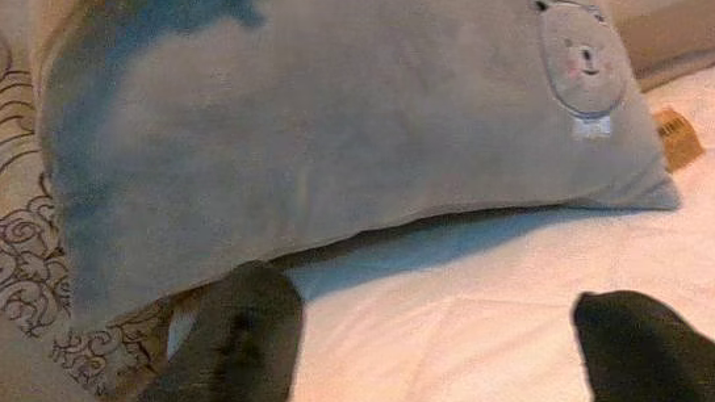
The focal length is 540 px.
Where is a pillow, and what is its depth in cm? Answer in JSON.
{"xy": [316, 93], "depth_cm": 31.5}
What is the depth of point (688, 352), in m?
0.07
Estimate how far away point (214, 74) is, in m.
0.31
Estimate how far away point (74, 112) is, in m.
0.31
